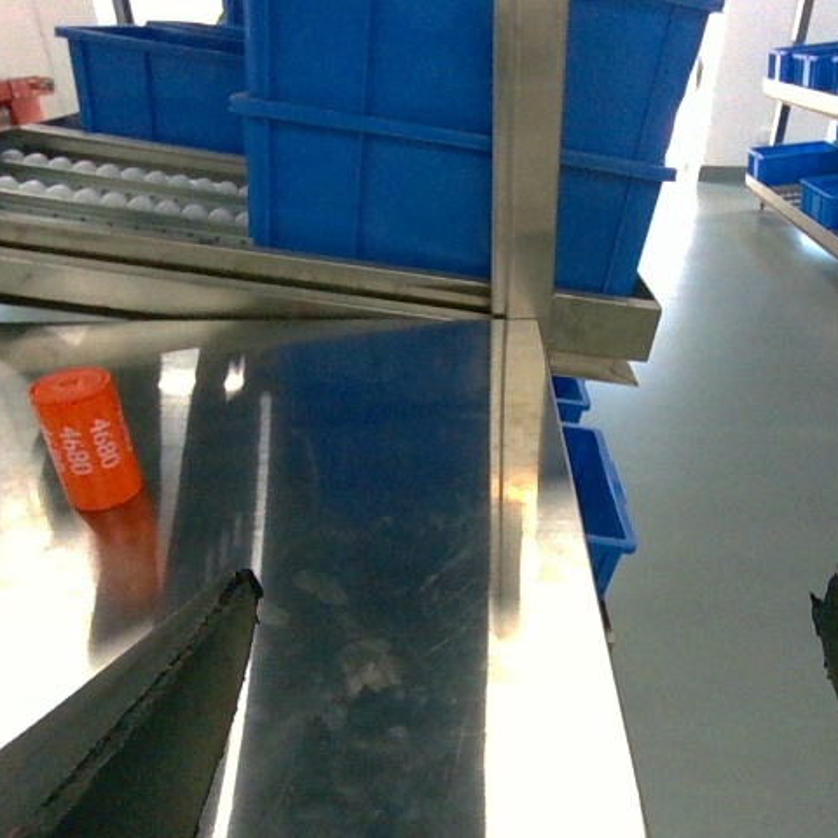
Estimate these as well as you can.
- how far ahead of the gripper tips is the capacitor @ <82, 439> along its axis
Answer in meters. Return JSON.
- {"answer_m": 0.291}
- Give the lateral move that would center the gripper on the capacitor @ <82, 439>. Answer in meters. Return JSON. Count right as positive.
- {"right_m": -0.251}
